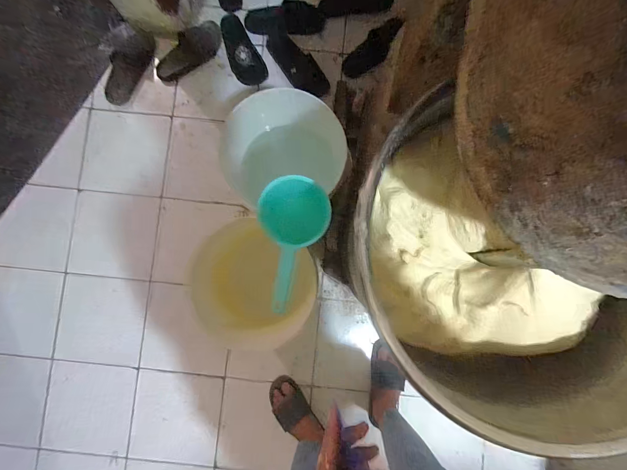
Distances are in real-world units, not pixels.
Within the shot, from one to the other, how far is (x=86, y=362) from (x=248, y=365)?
2.041 feet

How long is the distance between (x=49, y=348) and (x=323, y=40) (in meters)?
1.420

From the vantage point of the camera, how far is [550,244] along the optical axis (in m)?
0.272

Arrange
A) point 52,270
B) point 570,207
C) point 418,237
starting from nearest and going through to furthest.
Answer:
point 570,207
point 418,237
point 52,270

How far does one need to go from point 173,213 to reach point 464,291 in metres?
0.919

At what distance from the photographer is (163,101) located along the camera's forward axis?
103.2 centimetres

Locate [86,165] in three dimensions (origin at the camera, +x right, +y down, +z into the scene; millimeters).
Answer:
(-788, -242, 1045)

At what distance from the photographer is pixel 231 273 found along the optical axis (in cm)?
97.0

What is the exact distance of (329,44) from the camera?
106.5 cm

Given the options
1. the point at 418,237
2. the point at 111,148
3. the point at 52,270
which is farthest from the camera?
the point at 111,148

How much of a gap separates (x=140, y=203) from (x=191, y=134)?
11.46 inches

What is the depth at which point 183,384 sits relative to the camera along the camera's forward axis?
3.831ft

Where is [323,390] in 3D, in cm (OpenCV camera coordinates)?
(3.5, 53.5, 103.9)

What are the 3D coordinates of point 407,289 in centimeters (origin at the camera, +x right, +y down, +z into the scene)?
(17.3, 10.0, 55.6)

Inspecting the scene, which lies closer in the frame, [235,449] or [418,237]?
[418,237]

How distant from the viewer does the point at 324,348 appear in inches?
41.38

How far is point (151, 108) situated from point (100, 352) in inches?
36.87

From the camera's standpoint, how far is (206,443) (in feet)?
4.083

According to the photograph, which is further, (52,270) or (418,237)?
(52,270)

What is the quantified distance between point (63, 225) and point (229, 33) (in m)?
0.862

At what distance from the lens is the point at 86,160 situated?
41.30 inches

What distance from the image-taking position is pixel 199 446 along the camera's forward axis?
4.038ft
